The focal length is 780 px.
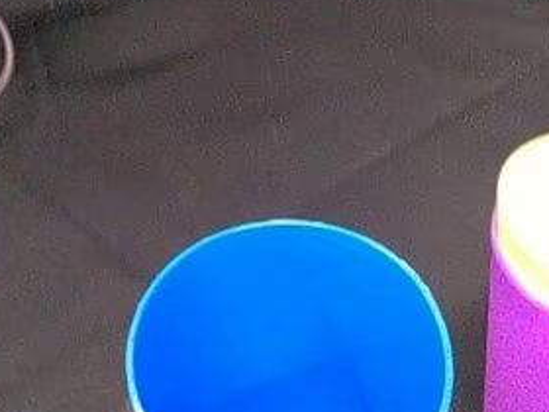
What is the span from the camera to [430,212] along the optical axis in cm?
33.1

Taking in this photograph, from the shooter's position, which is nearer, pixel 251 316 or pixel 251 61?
pixel 251 316

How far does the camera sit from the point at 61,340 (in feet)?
0.903

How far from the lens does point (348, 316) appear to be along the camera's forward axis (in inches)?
6.93

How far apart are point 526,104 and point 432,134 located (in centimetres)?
5.9

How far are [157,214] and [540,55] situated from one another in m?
0.244

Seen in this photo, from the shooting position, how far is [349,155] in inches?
14.32

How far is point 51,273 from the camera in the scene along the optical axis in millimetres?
302

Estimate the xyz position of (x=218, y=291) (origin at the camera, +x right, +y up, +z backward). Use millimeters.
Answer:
(-13, -19, -173)

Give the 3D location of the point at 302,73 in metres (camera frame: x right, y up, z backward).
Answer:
(0.015, 0.074, -0.426)

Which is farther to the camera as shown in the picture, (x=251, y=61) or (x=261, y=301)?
(x=251, y=61)

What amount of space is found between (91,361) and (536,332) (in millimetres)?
152

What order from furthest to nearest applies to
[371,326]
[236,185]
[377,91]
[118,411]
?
[377,91]
[236,185]
[118,411]
[371,326]

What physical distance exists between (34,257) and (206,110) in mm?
128

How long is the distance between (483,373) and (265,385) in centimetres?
10.6

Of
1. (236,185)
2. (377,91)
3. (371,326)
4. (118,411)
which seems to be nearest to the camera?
(371,326)

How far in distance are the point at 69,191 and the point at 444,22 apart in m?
0.260

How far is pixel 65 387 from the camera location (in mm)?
259

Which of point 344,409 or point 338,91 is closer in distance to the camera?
point 344,409

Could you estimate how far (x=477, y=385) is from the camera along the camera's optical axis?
261mm

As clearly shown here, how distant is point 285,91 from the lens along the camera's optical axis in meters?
0.412

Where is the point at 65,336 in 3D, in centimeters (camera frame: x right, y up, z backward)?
(-7.5, -4.6, -27.6)

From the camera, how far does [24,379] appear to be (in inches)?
10.27
